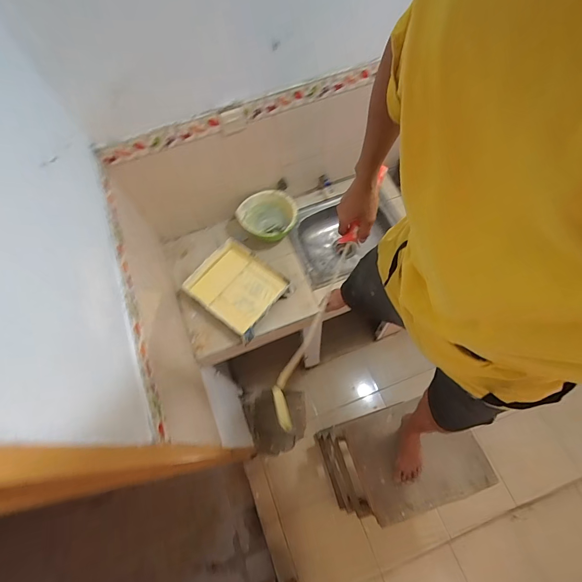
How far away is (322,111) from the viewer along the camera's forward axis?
127.9 centimetres

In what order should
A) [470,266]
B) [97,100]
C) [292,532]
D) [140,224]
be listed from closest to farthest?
[470,266], [97,100], [140,224], [292,532]

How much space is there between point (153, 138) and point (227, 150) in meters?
0.263

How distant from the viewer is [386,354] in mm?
2188

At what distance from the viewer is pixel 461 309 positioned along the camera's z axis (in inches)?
11.91

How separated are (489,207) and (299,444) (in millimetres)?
1903

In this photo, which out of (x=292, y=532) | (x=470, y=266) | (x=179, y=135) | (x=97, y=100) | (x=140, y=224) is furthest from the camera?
(x=292, y=532)

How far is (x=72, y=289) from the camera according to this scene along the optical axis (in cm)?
84.4

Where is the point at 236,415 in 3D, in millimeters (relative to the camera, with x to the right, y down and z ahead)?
(-303, 697, 1932)

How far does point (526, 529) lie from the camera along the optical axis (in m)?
2.047

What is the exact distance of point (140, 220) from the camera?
1.314 m

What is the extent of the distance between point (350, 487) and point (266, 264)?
113.9 centimetres

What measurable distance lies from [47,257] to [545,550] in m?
2.803

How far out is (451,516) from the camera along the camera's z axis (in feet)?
6.090

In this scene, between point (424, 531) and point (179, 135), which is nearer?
point (179, 135)

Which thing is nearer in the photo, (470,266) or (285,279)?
(470,266)

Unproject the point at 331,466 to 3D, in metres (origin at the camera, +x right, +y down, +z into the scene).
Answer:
(0.204, 0.885, 1.743)

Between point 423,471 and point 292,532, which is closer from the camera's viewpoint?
point 423,471

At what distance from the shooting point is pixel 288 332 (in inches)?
55.13

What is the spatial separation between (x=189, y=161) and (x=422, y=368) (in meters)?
1.782

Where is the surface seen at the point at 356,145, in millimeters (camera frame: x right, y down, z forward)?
(281, -630, 1494)

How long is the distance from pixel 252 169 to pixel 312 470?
61.02 inches

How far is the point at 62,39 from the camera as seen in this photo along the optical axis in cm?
58.4
